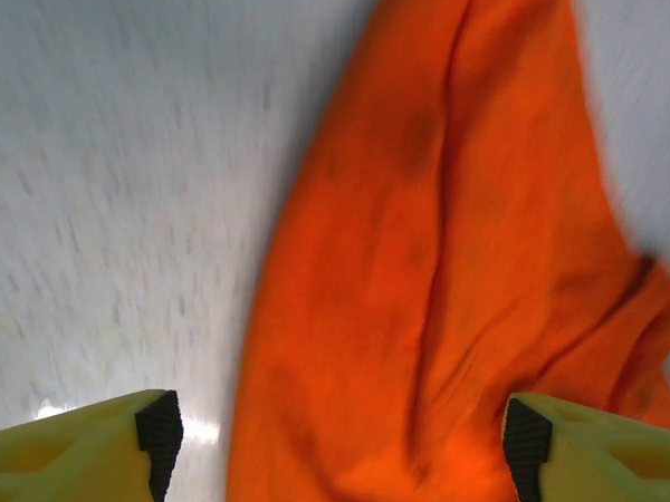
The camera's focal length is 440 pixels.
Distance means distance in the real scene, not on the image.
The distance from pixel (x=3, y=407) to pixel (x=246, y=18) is 20 cm.
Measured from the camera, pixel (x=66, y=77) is 17 cm away.
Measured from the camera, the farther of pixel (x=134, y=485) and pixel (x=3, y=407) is pixel (x=3, y=407).
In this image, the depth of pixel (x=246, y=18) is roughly 20 cm.
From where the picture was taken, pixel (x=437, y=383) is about 21 cm away.
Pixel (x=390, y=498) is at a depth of 22 cm.
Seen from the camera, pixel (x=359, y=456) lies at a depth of 21 cm.
